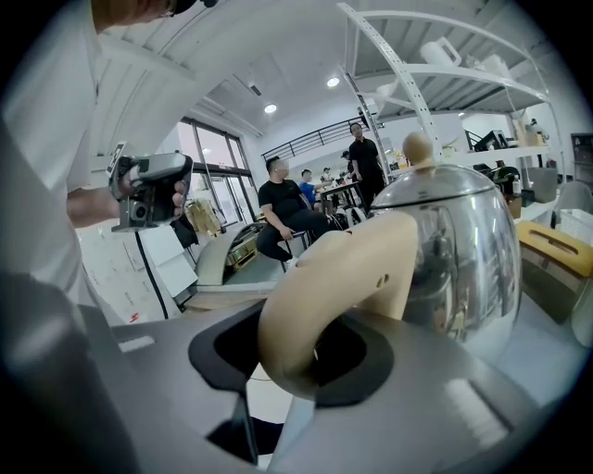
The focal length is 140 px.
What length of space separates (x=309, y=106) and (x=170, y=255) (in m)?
7.563

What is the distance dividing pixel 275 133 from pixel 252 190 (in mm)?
3129

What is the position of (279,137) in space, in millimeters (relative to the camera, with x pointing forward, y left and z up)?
(6103, 700, 4669)

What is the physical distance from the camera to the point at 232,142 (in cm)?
524.3

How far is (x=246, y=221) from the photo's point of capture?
5.104 meters

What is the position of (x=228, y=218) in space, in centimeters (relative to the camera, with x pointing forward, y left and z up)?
(434.4, 213.8, 47.4)

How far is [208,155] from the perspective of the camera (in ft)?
12.829

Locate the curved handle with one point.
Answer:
(344, 278)

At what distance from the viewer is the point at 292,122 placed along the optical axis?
566.7 cm

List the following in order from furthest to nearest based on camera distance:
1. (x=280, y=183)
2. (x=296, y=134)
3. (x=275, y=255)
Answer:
(x=296, y=134) > (x=280, y=183) > (x=275, y=255)

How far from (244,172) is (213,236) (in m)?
3.696

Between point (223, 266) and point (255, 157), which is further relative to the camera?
point (255, 157)

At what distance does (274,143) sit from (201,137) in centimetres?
359.6

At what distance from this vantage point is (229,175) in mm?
4711

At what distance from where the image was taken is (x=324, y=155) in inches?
236.00

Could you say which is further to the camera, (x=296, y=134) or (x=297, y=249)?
(x=296, y=134)

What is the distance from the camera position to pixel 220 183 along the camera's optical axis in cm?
427.9

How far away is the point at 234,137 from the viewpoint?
5.409 m
